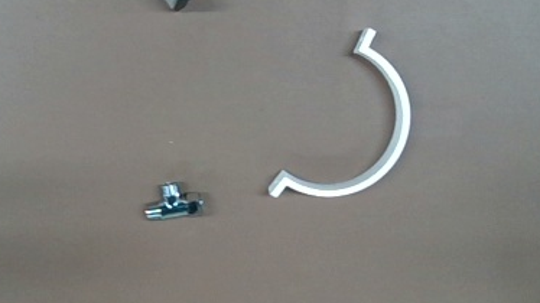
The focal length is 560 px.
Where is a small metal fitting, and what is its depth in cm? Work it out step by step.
Location: (175, 204)
Endpoints: (171, 182), (175, 216)
Size in pixels = sqrt((175 - 171)^2 + (216 - 182)^2) = 34 px
Real size: about 3.7 cm
Depth = focal length * real size / size in pixels = 560 * 3.7 / 34 = 60.9 cm
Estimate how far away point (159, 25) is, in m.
0.582
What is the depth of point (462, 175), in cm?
58.1
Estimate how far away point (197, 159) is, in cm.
59.5
